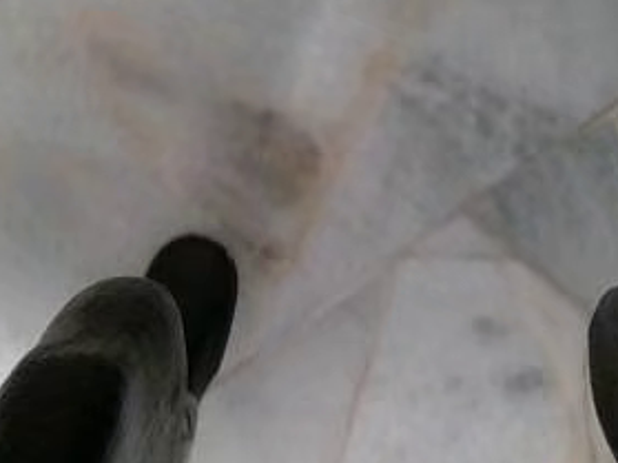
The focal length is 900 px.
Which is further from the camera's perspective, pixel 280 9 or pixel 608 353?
pixel 280 9

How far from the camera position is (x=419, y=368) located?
0.675m

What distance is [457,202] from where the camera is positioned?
26.22 inches

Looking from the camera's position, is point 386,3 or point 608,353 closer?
point 608,353

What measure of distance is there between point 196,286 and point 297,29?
0.199m

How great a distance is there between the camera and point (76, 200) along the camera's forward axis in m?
0.647

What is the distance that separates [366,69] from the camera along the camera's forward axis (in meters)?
0.654

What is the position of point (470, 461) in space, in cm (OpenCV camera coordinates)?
(12.3, 17.7, 68.4)

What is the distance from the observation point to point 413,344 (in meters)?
0.673

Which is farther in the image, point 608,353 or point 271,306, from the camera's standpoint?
point 271,306

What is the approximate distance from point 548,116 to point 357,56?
14.7 cm

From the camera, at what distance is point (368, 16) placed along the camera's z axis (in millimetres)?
650

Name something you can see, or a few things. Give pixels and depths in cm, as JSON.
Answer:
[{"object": "pale tiled floor", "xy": [280, 60], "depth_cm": 64.9}]

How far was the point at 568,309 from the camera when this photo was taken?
679 mm

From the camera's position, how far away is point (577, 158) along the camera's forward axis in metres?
0.670

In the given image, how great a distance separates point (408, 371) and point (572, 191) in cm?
18.0

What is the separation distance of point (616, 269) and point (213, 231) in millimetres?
303

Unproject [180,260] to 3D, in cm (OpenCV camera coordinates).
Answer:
(-9.2, 2.1, 63.8)
